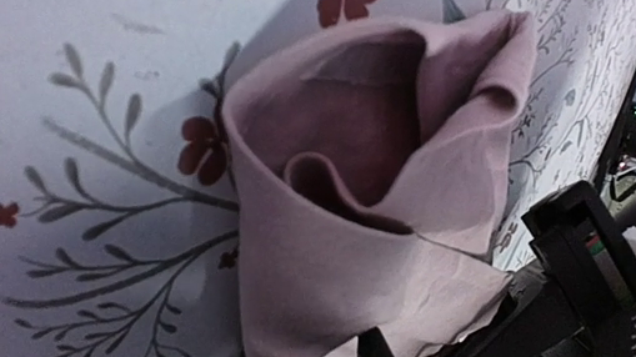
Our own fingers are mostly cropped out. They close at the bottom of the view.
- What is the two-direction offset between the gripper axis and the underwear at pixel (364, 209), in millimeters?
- 6 millimeters to the right, then 37 millimeters up
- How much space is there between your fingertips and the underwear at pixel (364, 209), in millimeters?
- around 38 millimeters
